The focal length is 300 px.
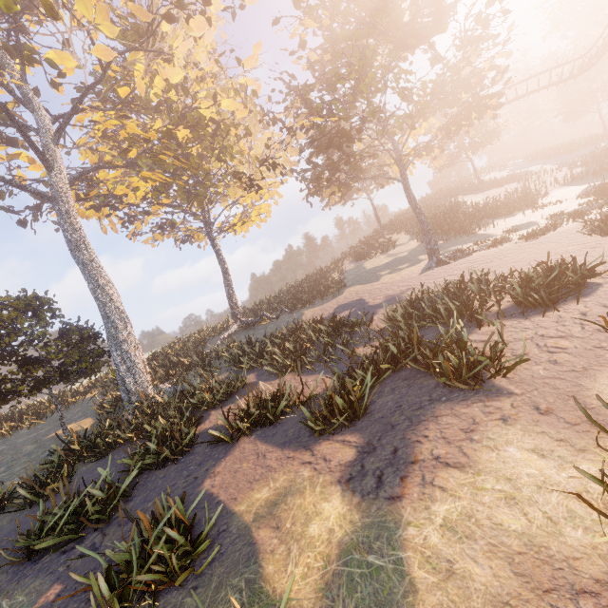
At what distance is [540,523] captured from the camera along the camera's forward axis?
3828mm

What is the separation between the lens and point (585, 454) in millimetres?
4551

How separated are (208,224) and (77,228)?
968 cm

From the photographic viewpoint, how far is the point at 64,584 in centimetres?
558

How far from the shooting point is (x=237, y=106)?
18609mm

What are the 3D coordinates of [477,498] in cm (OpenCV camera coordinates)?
(250, 281, 439)

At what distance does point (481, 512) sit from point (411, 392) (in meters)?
3.38

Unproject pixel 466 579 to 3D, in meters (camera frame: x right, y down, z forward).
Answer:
(1.87, 3.16, 3.50)

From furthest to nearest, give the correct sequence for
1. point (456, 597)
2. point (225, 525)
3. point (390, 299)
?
point (390, 299), point (225, 525), point (456, 597)

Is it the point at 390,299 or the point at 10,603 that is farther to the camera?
the point at 390,299

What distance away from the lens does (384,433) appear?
6387 millimetres

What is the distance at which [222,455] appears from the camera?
313 inches

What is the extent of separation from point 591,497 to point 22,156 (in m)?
32.9

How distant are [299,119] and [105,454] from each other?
21426 mm

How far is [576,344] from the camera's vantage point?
7.17 meters

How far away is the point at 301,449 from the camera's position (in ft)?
22.7

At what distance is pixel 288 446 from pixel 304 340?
7196 mm

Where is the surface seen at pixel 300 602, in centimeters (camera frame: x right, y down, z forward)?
(-4, 374, 381)

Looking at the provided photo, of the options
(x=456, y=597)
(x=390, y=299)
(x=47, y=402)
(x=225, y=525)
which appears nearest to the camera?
(x=456, y=597)

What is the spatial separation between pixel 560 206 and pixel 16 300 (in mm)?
32946

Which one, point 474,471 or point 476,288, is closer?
point 474,471

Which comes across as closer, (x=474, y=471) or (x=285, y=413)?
(x=474, y=471)

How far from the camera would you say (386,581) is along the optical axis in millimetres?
3721
